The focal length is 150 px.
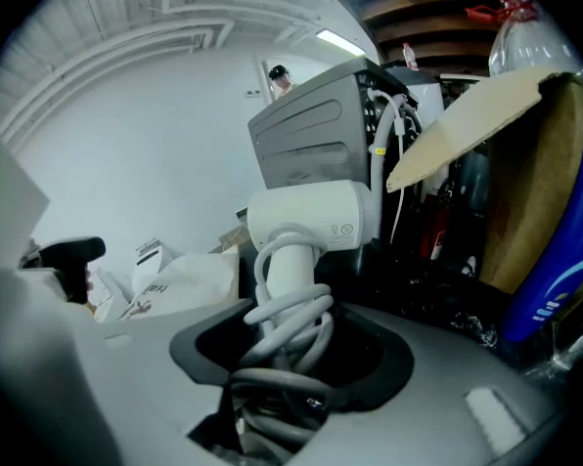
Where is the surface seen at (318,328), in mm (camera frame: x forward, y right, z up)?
(74, 15, -53)

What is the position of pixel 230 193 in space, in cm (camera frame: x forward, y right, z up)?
(173.7, -76.8, 48.9)

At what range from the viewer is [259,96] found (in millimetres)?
1462

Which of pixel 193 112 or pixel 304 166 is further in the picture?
pixel 193 112

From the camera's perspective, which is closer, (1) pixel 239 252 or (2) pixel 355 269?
(2) pixel 355 269

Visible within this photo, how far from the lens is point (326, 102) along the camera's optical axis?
0.815 feet

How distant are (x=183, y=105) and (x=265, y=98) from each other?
1030 mm

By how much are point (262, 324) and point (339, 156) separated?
0.348 metres

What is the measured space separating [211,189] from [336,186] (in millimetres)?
1840

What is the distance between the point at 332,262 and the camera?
19.9 centimetres

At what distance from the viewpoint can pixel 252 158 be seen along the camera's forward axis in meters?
1.735

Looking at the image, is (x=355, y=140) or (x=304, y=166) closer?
(x=355, y=140)

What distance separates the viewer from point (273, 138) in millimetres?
449

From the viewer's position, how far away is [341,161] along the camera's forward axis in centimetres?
31.1

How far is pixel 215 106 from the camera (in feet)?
4.148

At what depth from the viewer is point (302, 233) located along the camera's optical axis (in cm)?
11.3

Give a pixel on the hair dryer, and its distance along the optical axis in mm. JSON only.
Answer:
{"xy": [313, 219], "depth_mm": 112}

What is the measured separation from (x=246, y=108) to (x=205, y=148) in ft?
2.357
